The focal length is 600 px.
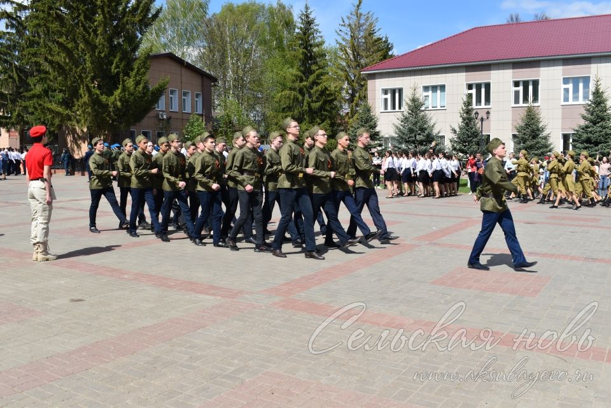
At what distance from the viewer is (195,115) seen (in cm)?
4053

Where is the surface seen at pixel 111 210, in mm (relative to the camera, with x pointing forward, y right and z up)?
(16625, -5412, -168)

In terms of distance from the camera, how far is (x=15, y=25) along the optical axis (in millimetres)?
41312

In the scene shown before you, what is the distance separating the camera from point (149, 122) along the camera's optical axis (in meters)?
44.1

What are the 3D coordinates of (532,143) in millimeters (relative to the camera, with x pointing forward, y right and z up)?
(33188, 12607, 3377)

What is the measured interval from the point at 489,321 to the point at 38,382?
4.09 metres

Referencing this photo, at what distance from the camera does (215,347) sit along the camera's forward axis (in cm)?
519

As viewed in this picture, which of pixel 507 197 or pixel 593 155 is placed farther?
pixel 593 155

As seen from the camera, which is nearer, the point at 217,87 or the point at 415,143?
the point at 415,143

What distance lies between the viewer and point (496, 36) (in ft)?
141

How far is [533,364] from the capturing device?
479 cm

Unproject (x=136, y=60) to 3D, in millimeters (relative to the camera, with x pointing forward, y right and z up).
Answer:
(37000, -10467, 8851)

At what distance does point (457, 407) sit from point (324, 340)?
5.20 feet

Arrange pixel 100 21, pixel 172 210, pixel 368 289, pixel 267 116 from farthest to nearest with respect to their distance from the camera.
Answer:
pixel 267 116, pixel 100 21, pixel 172 210, pixel 368 289

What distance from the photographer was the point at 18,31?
41.3 meters

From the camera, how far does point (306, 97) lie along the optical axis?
46.6 metres

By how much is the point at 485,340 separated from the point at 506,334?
1.03 ft

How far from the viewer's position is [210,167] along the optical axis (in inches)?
413

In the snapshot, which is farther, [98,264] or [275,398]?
[98,264]

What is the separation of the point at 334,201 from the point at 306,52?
3764 cm

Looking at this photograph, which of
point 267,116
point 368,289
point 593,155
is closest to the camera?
point 368,289

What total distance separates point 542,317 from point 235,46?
5227cm

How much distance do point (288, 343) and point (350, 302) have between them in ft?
5.04
